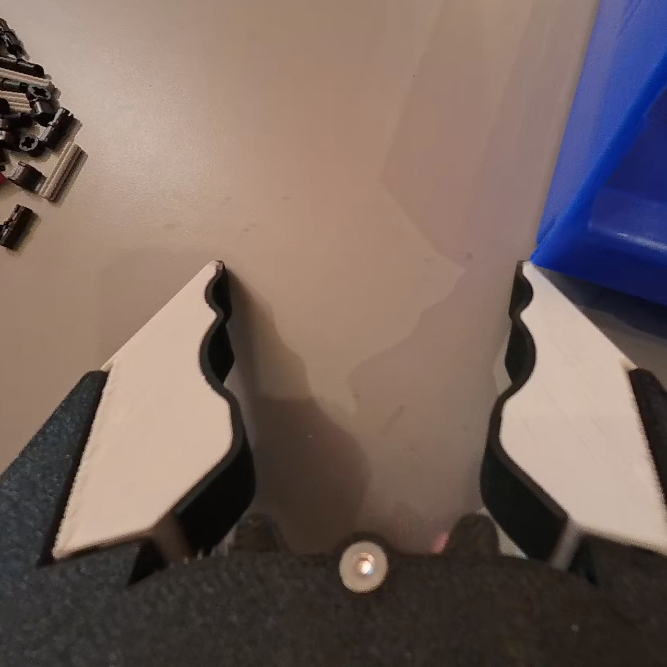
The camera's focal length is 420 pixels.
- depth to the point at (200, 180): 16.1 cm
- how much farther the point at (33, 16) is than the blue bin at (660, 126): 3.9 cm
- depth at the point at (322, 417): 14.2 cm
- the point at (638, 382) depth: 8.0 cm
- more remote of the point at (276, 139) and the point at (580, 305): The point at (276, 139)
- real distance the blue bin at (660, 126) to the point at (200, 180): 17.6 cm
- the point at (35, 144) depth estimate: 16.4 cm
